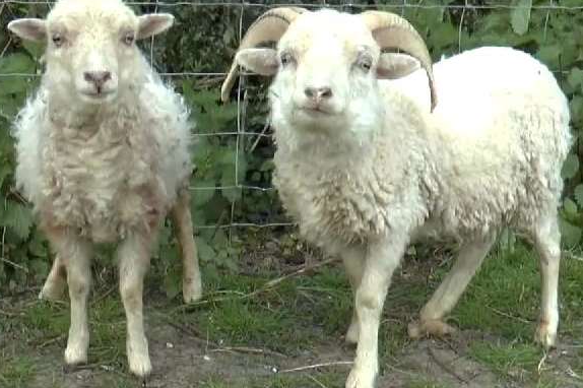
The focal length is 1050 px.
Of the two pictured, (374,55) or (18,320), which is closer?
(374,55)

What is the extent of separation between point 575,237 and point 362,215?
1.93 meters

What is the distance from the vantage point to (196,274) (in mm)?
4771

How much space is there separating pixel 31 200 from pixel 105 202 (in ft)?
1.36

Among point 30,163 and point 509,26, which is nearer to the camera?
point 30,163

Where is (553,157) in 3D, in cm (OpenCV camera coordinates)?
(110, -15, 441)

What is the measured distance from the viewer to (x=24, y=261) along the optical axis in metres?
4.88

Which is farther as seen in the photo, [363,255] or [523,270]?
[523,270]

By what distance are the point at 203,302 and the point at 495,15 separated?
85.0 inches

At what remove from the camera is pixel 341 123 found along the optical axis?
3566mm

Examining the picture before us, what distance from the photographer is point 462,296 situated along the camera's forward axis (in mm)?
4909

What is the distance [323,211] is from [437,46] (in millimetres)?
1718

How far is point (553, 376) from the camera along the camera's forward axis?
13.7 ft

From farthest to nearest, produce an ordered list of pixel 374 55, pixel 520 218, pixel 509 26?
1. pixel 509 26
2. pixel 520 218
3. pixel 374 55

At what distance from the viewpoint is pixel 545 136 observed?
436 cm

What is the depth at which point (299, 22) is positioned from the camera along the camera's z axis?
3.66 metres

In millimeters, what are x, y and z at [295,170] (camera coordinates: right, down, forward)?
(13, -88, 3879)

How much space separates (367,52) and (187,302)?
1668 mm

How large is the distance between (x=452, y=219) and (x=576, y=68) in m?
1.71

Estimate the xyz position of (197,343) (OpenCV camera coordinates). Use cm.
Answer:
(-39, 63, 440)

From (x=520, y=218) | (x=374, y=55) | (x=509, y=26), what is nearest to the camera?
(x=374, y=55)

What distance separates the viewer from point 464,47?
533 cm

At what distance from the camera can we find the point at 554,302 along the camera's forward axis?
4.48 metres
